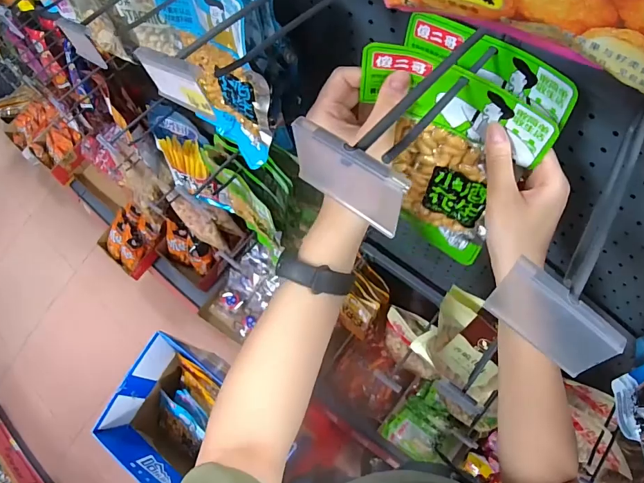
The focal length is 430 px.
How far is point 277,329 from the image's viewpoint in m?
0.29

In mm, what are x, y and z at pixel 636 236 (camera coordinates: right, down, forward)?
(318, -15, 344)

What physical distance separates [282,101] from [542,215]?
11.40 inches

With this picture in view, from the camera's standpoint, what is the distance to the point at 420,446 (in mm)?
1015

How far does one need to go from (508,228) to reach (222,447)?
26.2 cm

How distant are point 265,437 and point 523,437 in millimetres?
211

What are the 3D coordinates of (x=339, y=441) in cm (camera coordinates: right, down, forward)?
(5.5, 57.1, 112.3)

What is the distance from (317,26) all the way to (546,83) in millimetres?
280

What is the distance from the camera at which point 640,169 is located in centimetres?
28.7

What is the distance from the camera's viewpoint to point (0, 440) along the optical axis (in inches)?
41.97

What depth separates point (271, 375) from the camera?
0.29m

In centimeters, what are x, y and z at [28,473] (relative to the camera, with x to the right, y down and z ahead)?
(-101.5, 76.9, 103.8)

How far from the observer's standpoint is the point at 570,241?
1.369 feet

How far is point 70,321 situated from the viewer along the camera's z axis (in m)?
1.43

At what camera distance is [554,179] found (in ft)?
0.85

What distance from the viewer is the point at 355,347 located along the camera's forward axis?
1116mm
